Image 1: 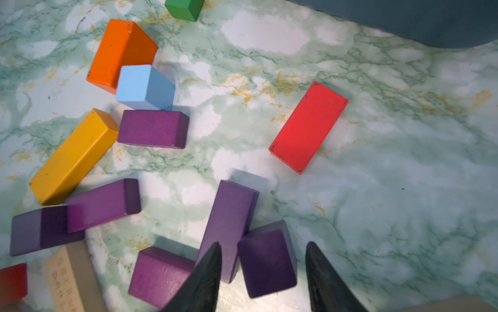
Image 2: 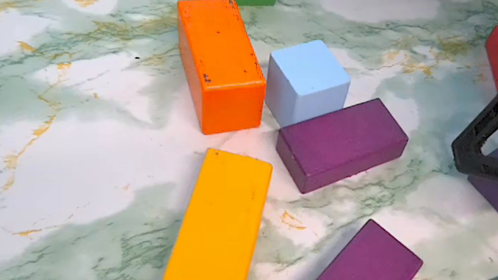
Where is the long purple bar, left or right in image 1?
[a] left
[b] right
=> a
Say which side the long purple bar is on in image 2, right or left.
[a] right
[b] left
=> a
